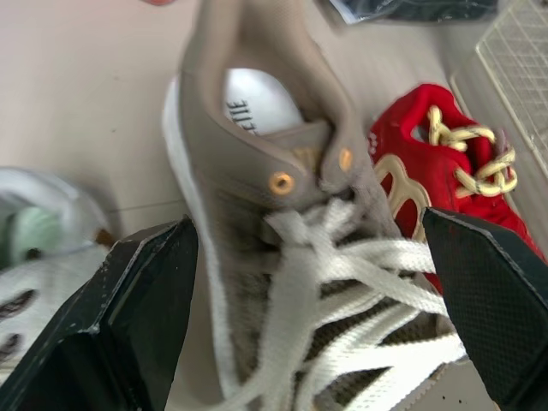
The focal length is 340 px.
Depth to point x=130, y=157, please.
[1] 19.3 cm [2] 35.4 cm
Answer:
1
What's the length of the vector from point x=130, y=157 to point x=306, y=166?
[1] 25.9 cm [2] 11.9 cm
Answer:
2
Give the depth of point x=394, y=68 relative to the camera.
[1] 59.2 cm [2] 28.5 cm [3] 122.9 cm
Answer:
2
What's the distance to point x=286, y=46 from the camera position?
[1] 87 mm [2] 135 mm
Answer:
2
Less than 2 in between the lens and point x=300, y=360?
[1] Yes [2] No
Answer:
2
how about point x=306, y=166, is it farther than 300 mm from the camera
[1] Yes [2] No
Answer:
2
